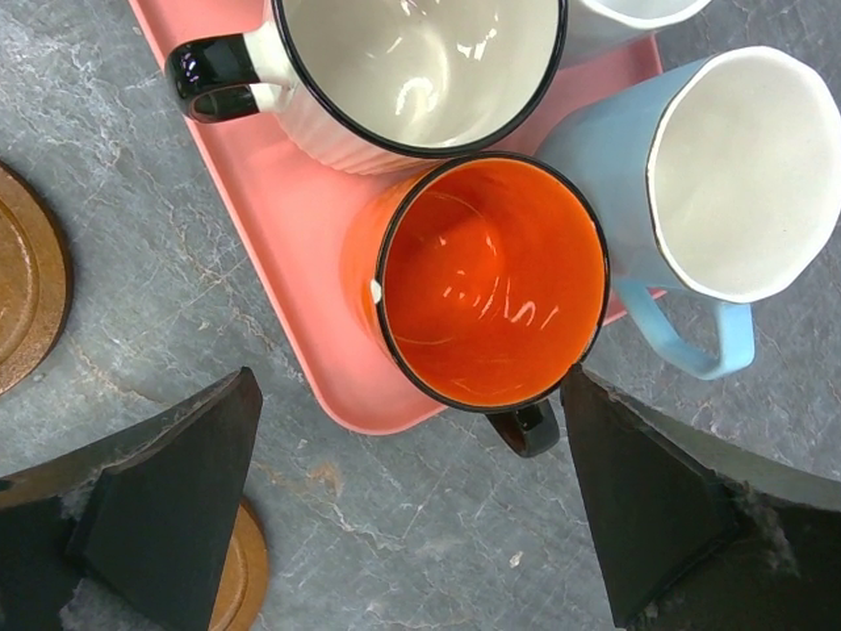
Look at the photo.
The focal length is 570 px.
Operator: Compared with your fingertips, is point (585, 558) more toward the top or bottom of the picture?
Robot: bottom
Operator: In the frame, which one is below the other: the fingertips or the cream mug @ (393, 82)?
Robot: the fingertips
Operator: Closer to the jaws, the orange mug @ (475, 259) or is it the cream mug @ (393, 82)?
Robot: orange mug
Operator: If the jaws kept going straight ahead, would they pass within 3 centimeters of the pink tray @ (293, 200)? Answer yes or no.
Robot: no
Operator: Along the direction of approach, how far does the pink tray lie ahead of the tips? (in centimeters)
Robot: 11.7
